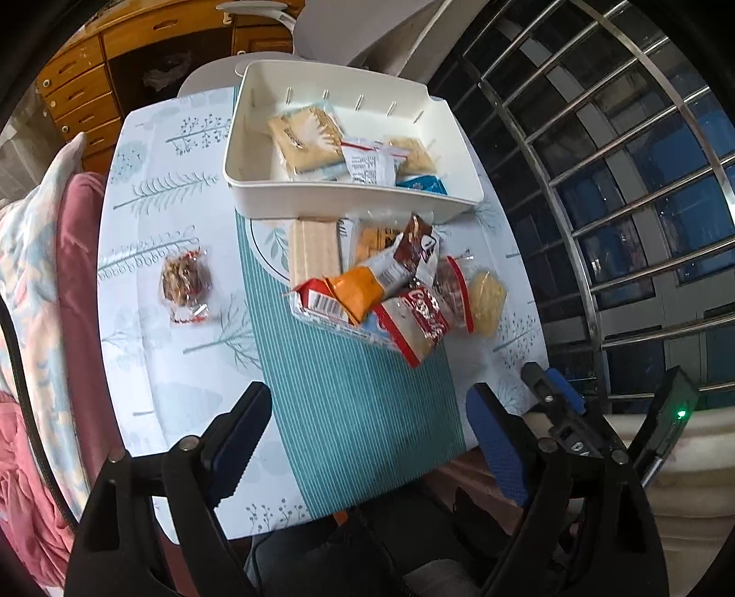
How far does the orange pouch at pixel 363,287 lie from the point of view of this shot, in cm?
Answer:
Its depth is about 26.0 cm.
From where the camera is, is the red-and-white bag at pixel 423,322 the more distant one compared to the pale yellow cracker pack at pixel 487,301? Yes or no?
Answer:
no
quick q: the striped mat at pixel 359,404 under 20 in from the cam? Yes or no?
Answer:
yes
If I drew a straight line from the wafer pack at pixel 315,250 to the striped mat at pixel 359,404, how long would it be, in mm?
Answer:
Best guess: 192 mm.
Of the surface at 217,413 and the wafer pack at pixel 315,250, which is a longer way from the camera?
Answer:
The wafer pack at pixel 315,250.
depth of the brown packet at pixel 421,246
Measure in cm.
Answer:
30.7 cm, roughly.
